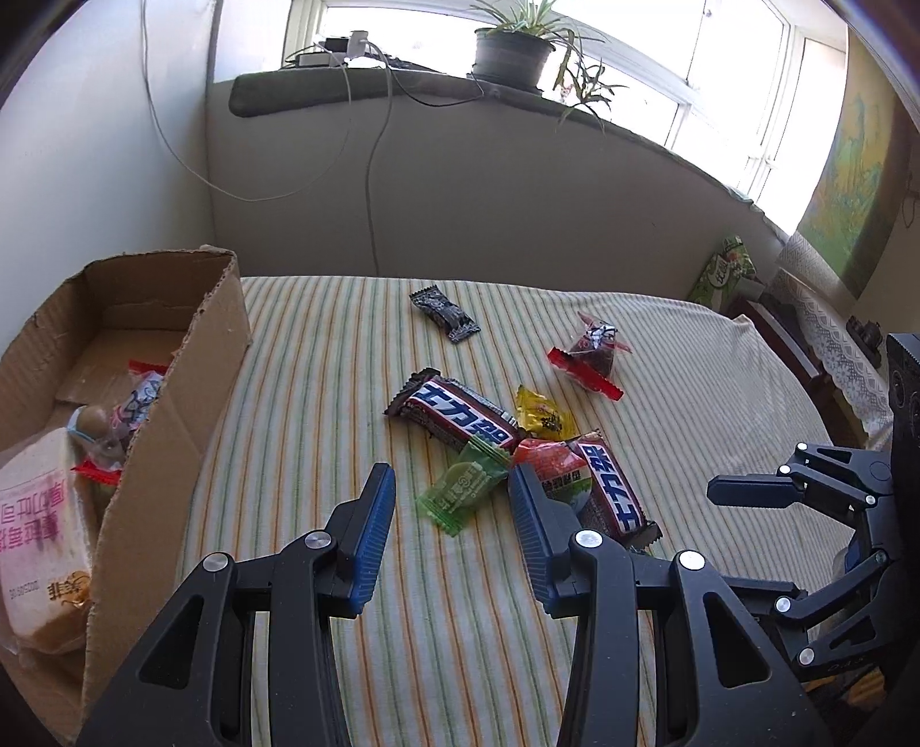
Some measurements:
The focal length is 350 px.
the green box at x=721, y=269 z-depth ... 72.7 cm.
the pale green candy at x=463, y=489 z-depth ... 16.0 cm.
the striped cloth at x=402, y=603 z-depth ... 12.5 cm.
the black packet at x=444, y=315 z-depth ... 24.5 cm.
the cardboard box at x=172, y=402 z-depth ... 10.9 cm.
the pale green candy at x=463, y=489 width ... 2.2 cm.
